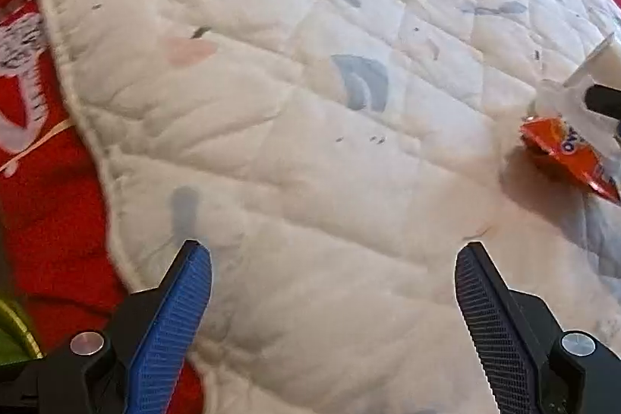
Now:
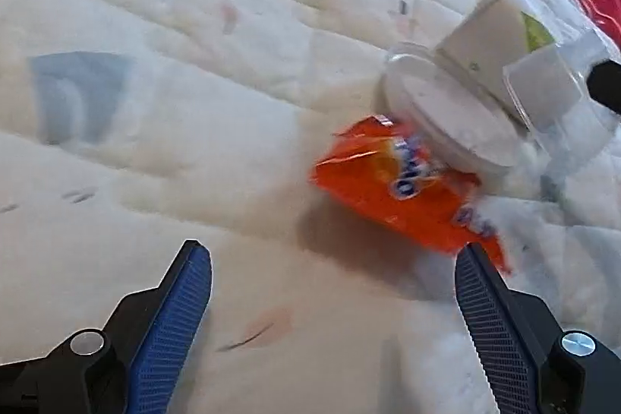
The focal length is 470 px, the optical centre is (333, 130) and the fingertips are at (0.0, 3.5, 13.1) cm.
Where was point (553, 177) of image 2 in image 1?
out of view
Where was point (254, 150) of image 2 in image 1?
[465, 132]
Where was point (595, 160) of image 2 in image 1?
out of view
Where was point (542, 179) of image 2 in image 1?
out of view
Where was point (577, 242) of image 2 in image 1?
out of view
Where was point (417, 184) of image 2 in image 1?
[574, 146]
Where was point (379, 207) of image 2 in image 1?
[557, 154]
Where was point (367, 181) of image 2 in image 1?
[549, 137]
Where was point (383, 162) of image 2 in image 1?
[556, 128]
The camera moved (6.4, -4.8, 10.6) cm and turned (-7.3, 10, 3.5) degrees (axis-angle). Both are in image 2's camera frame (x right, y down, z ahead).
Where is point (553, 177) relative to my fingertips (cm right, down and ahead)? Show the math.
Match in image 1: out of view, so can't triangulate
Depth ≈ 27.4 cm
Right of the camera ≈ 14.0 cm
Down from the camera ≈ 2.9 cm
Offset = (right, down, depth) - fingertips = (14.0, 2.9, 27.4) - (0.0, 3.5, 13.1) = (14.0, -0.6, 14.3) cm
Would closing now pinch that exact spot? no
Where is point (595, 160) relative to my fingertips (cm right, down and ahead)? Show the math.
Match in image 1: out of view, so can't triangulate
Depth ≈ 29.8 cm
Right of the camera ≈ 18.7 cm
Down from the camera ≈ 2.1 cm
Offset = (right, down, depth) - fingertips = (18.7, 2.1, 29.8) - (0.0, 3.5, 13.1) = (18.7, -1.4, 16.7) cm
Would closing now pinch that exact spot? no
